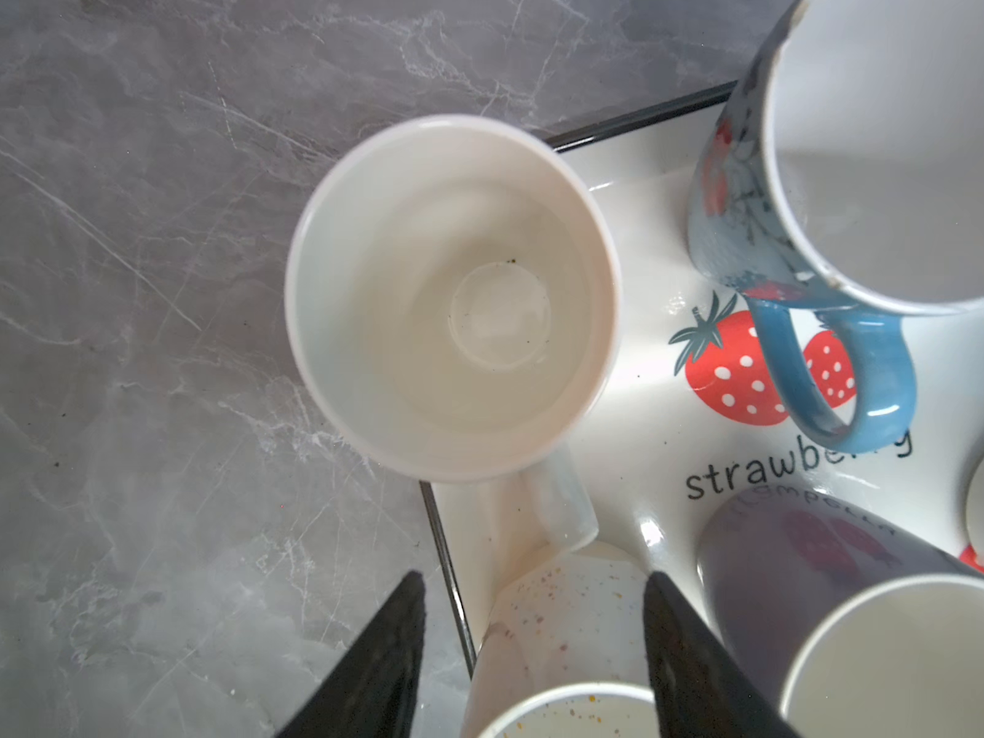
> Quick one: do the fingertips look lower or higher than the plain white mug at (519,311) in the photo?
lower
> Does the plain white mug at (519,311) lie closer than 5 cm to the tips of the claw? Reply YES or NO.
NO
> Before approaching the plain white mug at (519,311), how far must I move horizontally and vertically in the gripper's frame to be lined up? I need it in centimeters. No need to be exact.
left 1 and up 2
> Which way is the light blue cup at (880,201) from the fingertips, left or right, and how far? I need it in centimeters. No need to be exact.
right 13
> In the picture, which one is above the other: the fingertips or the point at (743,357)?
the point at (743,357)
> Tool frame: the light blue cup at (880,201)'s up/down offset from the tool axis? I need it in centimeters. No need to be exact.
up 7
